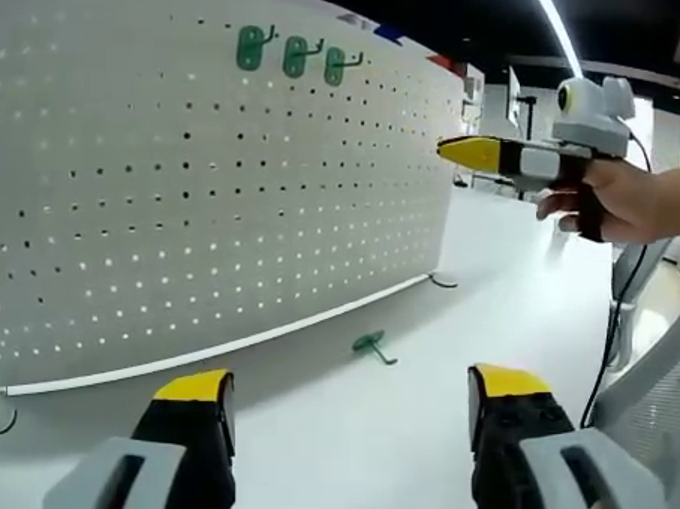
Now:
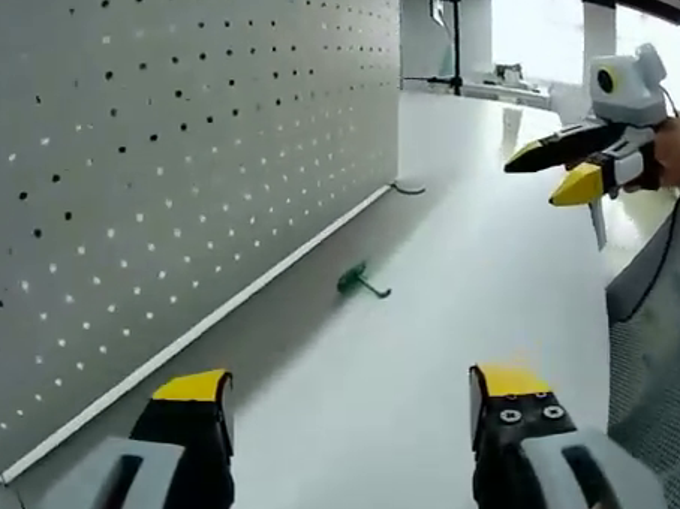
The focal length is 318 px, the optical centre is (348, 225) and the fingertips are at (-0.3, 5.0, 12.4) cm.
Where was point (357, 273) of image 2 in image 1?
[372, 340]
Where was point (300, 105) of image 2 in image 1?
[352, 192]
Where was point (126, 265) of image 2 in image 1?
[166, 282]
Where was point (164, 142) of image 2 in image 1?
[223, 199]
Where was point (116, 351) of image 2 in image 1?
[135, 342]
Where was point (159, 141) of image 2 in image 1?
[218, 196]
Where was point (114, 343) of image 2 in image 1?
[136, 336]
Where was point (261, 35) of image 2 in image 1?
[335, 128]
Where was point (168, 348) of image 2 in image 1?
[180, 357]
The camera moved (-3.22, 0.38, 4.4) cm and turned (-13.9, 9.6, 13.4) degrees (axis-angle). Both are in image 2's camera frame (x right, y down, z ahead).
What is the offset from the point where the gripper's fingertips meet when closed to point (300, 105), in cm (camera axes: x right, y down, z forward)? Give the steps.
Match in image 1: (352, 192)
Lens distortion: too large to triangulate
Depth ≈ 30.6 cm
Right of the camera ≈ -4.9 cm
Down from the camera ≈ -12.3 cm
Offset = (right, down, depth) - fingertips = (-4.9, -12.3, 30.6) - (-0.3, 5.0, 12.4) = (-4.6, -17.3, 18.2) cm
If I closed now, would that point be between the fingertips? no
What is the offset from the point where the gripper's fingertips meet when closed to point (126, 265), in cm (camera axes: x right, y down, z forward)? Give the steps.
Match in image 1: (166, 282)
Lens distortion: too large to triangulate
Depth ≈ 19.0 cm
Right of the camera ≈ -16.3 cm
Down from the camera ≈ 2.9 cm
Offset = (right, down, depth) - fingertips = (-16.3, 2.9, 19.0) - (-0.3, 5.0, 12.4) = (-16.0, -2.1, 6.6) cm
If I closed now, would that point be between the fingertips? no
